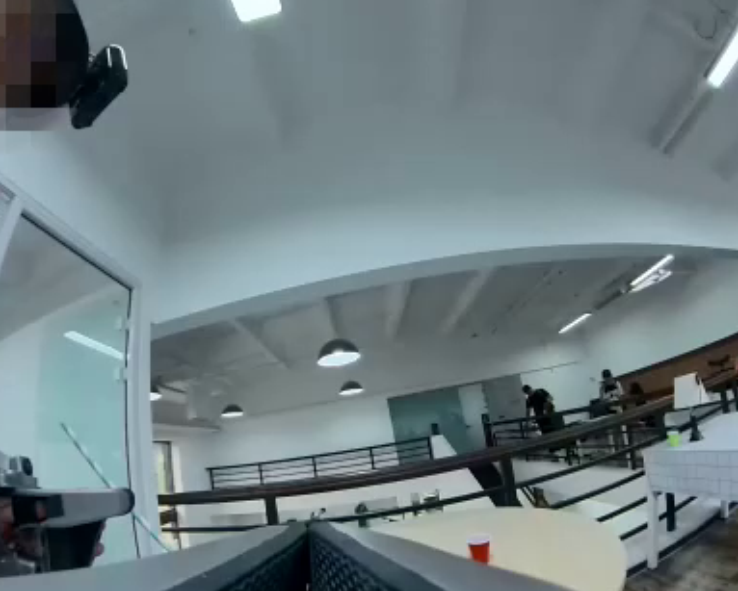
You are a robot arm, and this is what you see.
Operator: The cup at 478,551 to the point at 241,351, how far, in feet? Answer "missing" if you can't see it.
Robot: 17.8 ft
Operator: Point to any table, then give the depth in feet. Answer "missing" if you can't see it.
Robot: 544,557, 1.8 ft
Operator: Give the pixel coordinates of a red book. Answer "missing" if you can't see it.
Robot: missing
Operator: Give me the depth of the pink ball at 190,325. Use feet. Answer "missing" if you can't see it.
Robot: missing
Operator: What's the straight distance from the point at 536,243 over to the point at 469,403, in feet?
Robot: 19.6 ft
